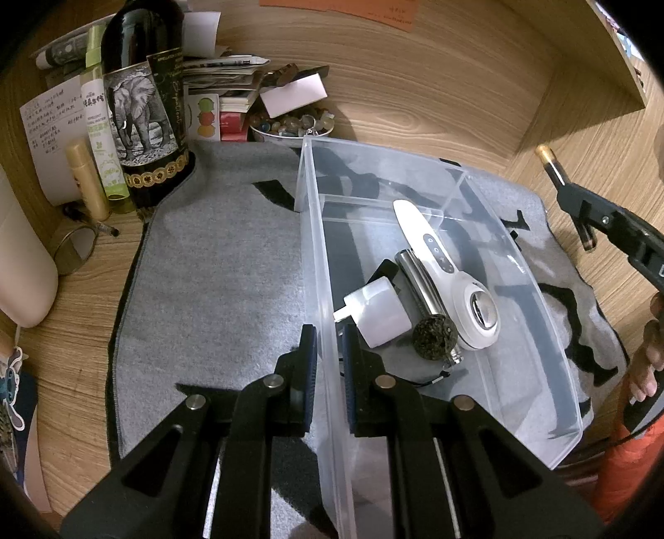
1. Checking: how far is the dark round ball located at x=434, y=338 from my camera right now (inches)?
~6.3 inches
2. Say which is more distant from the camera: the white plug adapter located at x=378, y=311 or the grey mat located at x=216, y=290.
the grey mat
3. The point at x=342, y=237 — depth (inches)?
~9.0 inches
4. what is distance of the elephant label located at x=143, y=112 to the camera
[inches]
~4.8 inches
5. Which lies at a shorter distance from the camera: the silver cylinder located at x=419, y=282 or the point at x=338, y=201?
the silver cylinder located at x=419, y=282
